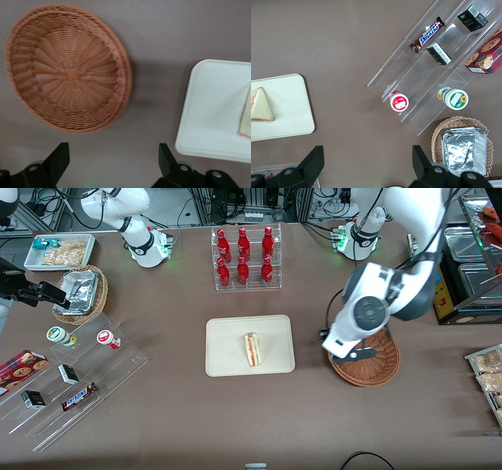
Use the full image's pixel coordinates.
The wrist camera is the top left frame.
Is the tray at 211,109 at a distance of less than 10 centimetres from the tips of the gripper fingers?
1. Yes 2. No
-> 2.
